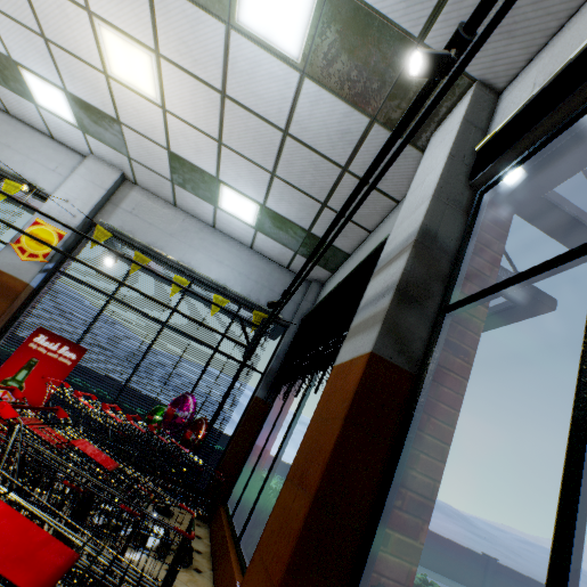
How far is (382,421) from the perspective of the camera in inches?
82.4

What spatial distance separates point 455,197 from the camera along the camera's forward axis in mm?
2785

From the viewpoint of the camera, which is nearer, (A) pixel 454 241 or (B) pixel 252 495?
(A) pixel 454 241

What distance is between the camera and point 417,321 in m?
2.36

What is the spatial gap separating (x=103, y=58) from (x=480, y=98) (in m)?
4.89

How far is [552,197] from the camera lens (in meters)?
2.67

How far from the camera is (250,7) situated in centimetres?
375

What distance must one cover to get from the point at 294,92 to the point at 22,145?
6.31 meters

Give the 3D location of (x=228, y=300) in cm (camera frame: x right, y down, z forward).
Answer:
(-126, 16, 737)

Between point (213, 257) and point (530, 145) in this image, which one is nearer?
point (530, 145)

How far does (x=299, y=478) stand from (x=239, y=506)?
369 cm

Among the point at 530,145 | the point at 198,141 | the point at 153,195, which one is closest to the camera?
the point at 530,145

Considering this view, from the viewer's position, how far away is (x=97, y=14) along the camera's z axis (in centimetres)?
471

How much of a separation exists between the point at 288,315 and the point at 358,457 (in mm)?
5888

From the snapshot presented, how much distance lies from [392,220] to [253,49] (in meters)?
2.50

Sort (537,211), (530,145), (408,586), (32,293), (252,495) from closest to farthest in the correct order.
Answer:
(408,586) < (530,145) < (537,211) < (252,495) < (32,293)

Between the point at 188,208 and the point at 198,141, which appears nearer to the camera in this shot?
the point at 198,141

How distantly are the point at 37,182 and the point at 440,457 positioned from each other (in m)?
8.52

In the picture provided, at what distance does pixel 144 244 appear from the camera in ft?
25.0

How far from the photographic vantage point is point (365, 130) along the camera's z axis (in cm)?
428

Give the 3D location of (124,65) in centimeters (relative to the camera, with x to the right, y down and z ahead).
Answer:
(-222, -301, 521)

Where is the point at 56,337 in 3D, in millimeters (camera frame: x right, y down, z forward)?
(-3852, 753, 6213)

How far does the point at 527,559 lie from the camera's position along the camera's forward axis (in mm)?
46238
